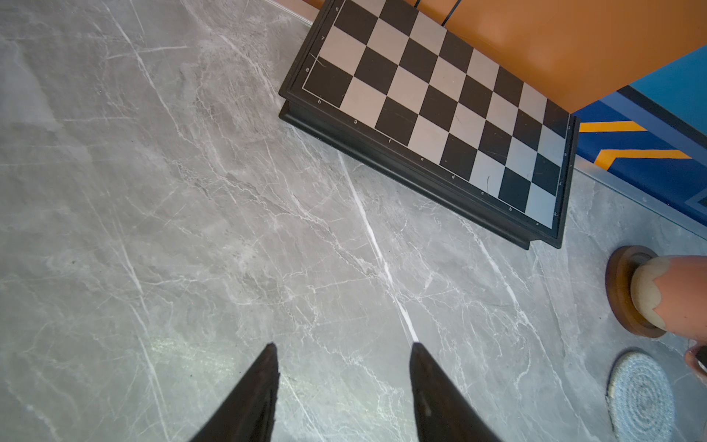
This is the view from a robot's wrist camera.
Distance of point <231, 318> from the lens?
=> Approximately 21.0 centimeters
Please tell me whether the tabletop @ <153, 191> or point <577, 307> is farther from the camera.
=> Point <577, 307>
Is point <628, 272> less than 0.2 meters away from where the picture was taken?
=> Nope
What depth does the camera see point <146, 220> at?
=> Approximately 20.6 centimeters
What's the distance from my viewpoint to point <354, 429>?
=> Approximately 22.1 centimeters
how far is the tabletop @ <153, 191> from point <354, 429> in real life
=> Approximately 26.1 centimeters
